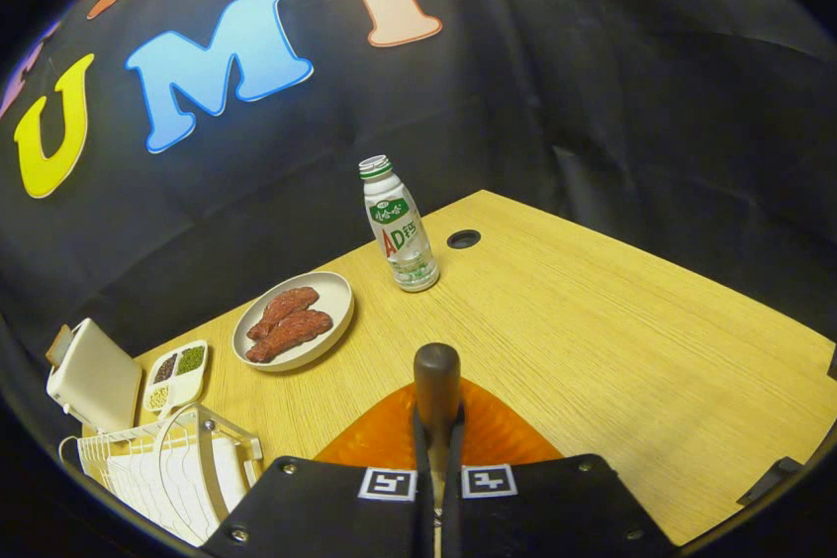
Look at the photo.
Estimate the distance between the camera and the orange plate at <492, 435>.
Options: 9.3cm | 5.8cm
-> 9.3cm
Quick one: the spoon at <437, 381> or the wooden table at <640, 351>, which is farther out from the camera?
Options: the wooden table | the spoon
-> the wooden table
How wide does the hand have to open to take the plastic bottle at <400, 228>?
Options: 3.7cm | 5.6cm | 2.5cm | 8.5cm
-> 5.6cm
